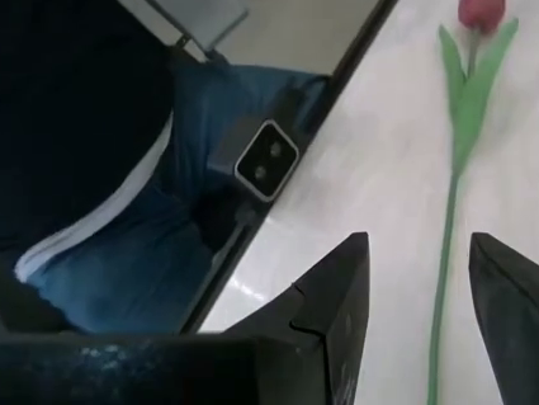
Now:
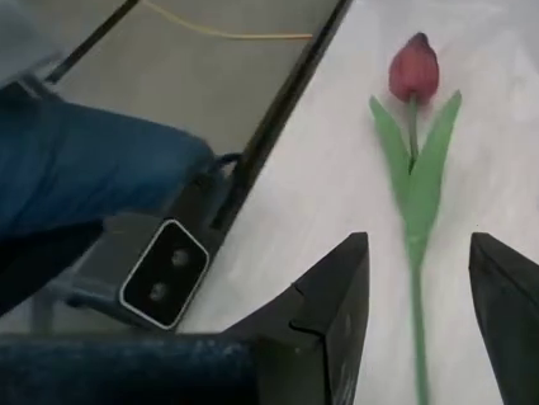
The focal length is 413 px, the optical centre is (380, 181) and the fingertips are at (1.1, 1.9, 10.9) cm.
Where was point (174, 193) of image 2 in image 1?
[273, 102]
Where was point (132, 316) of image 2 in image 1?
[243, 186]
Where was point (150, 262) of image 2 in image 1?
[254, 150]
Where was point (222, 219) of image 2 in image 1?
[309, 126]
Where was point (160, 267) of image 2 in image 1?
[262, 155]
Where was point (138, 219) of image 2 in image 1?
[247, 120]
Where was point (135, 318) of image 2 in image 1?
[245, 188]
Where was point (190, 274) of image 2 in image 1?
[284, 163]
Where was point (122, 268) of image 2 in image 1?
[235, 152]
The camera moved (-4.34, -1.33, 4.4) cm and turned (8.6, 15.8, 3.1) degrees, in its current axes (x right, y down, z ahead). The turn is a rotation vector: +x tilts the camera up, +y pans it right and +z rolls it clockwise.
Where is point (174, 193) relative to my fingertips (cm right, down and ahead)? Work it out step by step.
Match in image 1: (273, 102)
Lens distortion: small
Corrected for the turn = (273, 102) rotated by (-8.6, -15.8, -3.1) degrees = (139, 169)
Disparity in x = 139 - 174 = -35 px
Pixels from centre = 139 - 380 = -241 px
Depth = (focal length × move right - pixels from centre × move ahead) / disparity = (413 × (-4.34) - (-241) × 4.4) / (-35) = (-1792.42 - (-1060.4)) / (-35) = -732.02 / (-35) = 20.9 cm
Right of the camera = (x - centre x) × depth / focal length = (174 - 380) × 20.9 / 413 = -10.4 cm
Down from the camera = (y - centre y) × depth / focal length = (193 - 181) × 20.9 / 413 = 0.6 cm
From the fingertips = (right, down, depth) - fingertips = (-10.4, 0.6, 20.9) - (1.1, 1.9, 10.9) = (-11.5, -1.3, 10.0) cm
Between the fingers? no
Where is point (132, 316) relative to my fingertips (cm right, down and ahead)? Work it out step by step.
Match in image 1: (243, 186)
Lens distortion: small
Corrected for the turn = (243, 186) rotated by (-8.6, -15.8, -3.1) degrees = (98, 267)
Disparity in y = 267 - 316 = -49 px
Pixels from centre = 267 - 181 = 86 px
Depth = (focal length × move down - pixels from centre × move ahead) / disparity = (413 × (-1.33) - 86 × 4.4) / (-49) = (-549.29 - 378.4) / (-49) = -927.69 / (-49) = 18.9 cm
Right of the camera ≈ -11.5 cm
Down from the camera ≈ 6.3 cm
From the fingertips = (right, down, depth) - fingertips = (-11.5, 6.3, 18.9) - (1.1, 1.9, 10.9) = (-12.6, 4.4, 8.0) cm
Between the fingers? no
